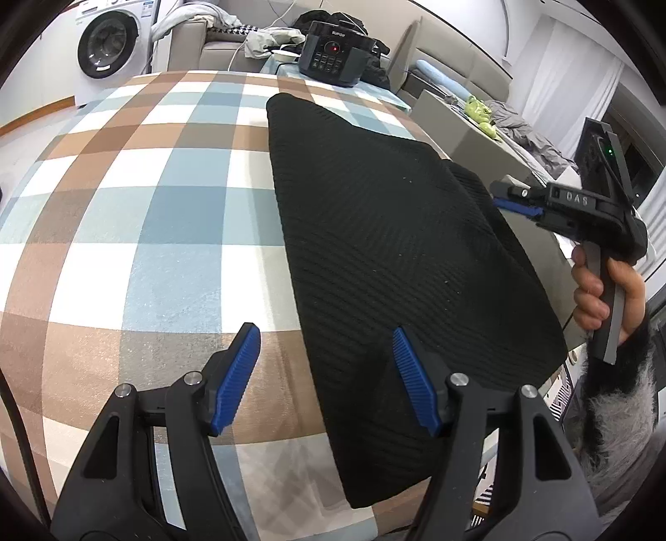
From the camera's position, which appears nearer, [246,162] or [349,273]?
[349,273]

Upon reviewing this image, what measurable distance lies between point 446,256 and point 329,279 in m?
0.111

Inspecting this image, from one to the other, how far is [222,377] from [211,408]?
14 millimetres

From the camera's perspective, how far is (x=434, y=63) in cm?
214.2

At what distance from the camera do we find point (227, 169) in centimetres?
23.2

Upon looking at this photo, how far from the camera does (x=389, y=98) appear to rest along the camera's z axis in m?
1.051

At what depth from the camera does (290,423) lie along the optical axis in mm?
127

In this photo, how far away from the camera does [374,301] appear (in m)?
0.155

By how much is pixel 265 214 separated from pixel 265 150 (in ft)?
0.351

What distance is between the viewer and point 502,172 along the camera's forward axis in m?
0.826

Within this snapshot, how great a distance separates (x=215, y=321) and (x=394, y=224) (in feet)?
0.490

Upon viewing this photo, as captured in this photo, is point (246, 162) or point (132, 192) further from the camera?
point (246, 162)

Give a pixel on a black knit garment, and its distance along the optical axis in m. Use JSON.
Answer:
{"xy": [396, 250], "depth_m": 0.183}

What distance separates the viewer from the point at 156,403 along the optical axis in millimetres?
62

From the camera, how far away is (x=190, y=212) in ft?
0.614

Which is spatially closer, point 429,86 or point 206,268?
point 206,268

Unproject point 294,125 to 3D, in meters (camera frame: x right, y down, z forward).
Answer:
(-0.034, -0.144, 0.242)

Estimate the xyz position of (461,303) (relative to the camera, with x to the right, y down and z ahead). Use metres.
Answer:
(0.106, 0.032, 0.180)

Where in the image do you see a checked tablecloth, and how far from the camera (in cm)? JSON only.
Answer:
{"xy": [175, 233], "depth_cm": 17.2}
